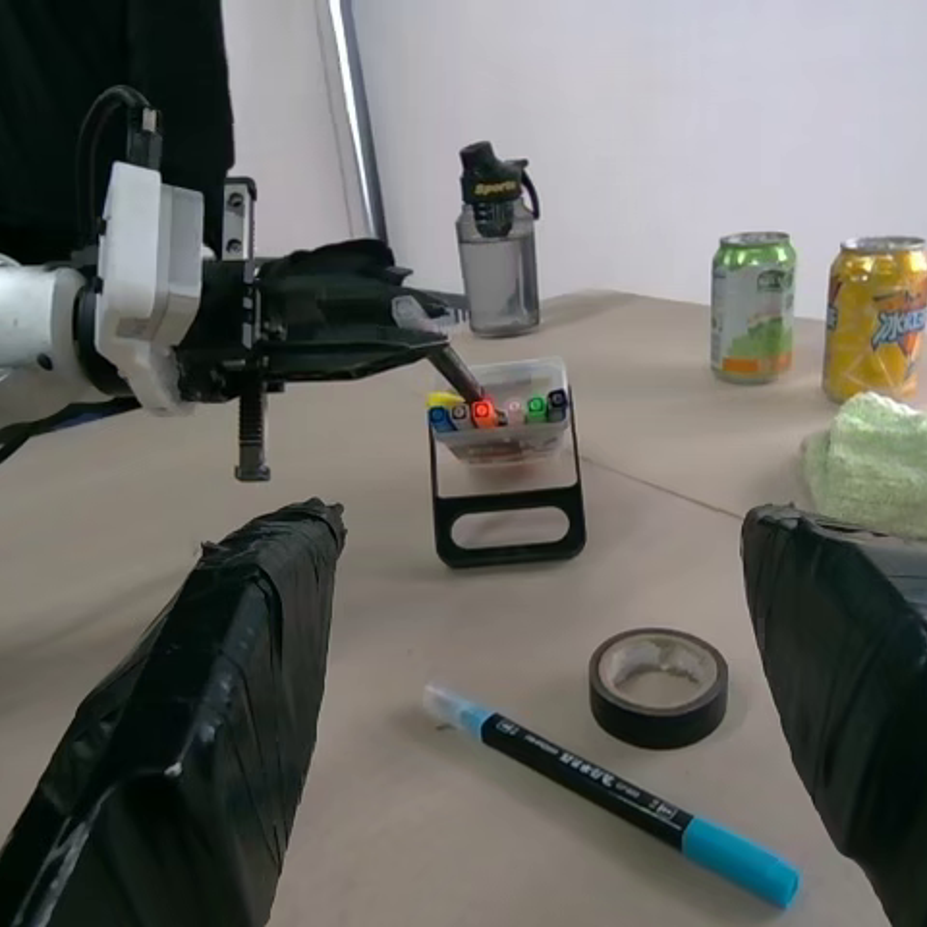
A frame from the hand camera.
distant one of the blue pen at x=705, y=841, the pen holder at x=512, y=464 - the pen holder
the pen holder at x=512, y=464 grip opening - 3.1 inches
